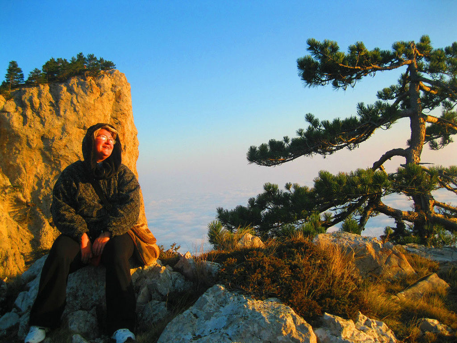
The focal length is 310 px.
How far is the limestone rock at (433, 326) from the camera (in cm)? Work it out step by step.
Opposite edges: (418, 326), (451, 329)
Physical span: about 33.7 cm
Span in pixels = sqrt((451 - 418)^2 + (329 - 326)^2) = 33 px
Distance = focal length * physical span / span in pixels = 310 * 33.7 / 33 = 316.6 cm
